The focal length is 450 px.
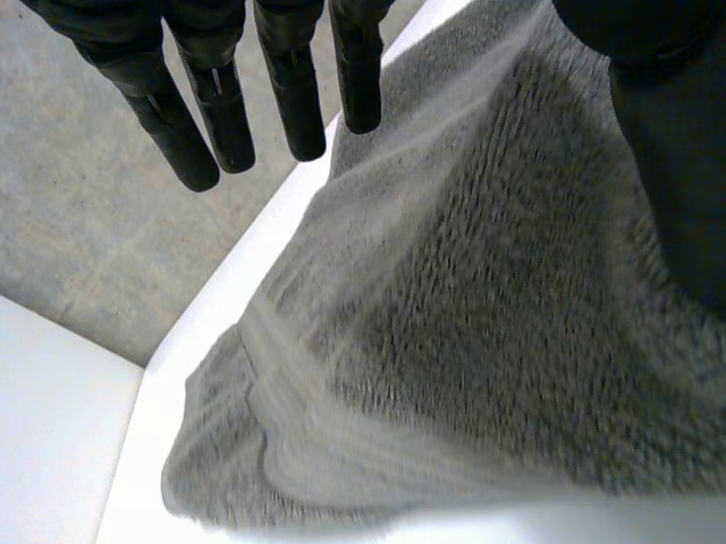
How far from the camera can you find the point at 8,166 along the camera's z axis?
57.8 centimetres

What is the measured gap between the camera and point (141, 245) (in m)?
0.653

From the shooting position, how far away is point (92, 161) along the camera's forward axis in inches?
23.83

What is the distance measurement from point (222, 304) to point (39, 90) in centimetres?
36.6

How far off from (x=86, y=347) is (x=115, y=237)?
0.162 meters

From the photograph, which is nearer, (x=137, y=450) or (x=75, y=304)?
(x=137, y=450)

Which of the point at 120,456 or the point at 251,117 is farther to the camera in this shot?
the point at 251,117

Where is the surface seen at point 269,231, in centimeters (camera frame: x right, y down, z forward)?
(-12.7, -5.9, 59.8)

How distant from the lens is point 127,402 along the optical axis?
58.1cm

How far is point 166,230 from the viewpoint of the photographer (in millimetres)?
658

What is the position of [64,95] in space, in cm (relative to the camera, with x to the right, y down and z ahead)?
(-39.2, -23.6, 57.6)

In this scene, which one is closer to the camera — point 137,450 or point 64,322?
point 137,450

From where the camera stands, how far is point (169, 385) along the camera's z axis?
1.672ft

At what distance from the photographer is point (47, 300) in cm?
63.2

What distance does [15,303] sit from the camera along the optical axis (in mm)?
609

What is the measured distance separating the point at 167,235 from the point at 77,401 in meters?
0.255

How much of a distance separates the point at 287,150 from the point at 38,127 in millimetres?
327

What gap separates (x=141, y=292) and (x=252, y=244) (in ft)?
0.650

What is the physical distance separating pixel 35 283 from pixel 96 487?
339 mm

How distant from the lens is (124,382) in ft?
2.019

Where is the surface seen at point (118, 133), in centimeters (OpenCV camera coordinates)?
(-33.7, -19.6, 60.7)
